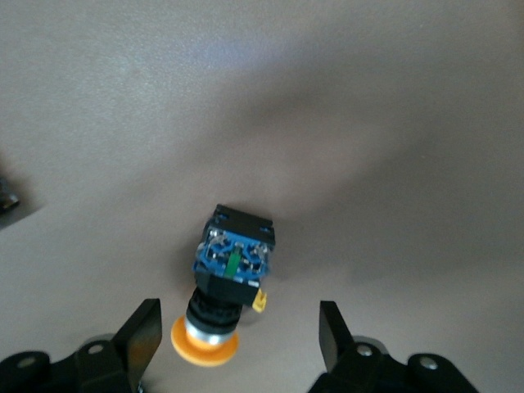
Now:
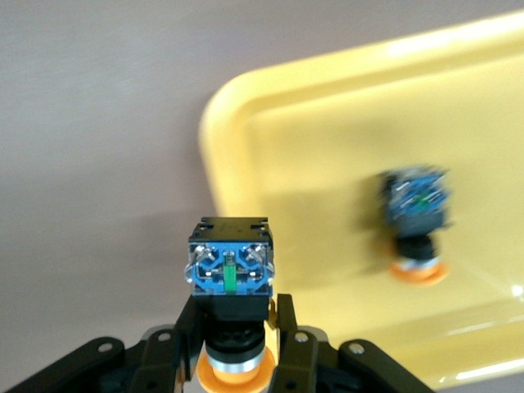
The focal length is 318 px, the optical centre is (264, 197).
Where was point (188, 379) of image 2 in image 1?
on the gripper
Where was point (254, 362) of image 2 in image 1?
moved
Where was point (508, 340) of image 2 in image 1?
out of view
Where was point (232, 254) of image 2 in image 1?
moved
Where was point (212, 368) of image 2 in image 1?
moved
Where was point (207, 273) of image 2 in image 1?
moved
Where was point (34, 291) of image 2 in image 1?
[225, 108]
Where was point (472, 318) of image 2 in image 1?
out of view
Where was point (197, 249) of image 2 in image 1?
moved
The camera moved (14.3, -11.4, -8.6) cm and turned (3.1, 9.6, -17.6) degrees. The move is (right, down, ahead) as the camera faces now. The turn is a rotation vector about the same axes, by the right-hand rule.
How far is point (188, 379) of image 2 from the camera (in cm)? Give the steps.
Same point in image 1: it moves with the camera, so can't triangulate
Depth ≈ 12.8 cm
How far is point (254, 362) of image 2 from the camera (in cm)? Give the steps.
Same point in image 1: it moved, so can't triangulate
Depth ≈ 14.3 cm
